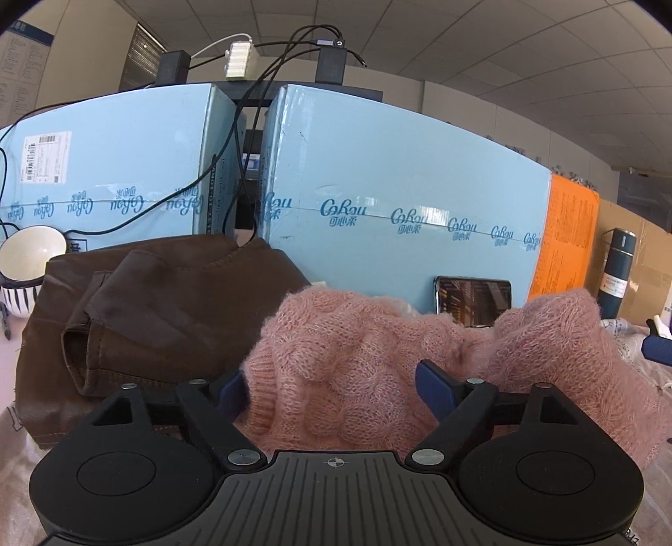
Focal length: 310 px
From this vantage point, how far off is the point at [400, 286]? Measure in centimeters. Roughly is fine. About 40 cm
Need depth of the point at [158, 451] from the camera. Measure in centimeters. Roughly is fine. About 6 cm
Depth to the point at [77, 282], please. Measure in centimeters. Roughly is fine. About 19 cm
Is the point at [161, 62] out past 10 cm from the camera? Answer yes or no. Yes
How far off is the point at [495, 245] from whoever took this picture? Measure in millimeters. About 437 mm
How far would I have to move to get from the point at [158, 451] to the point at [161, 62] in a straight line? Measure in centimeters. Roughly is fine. About 53 cm
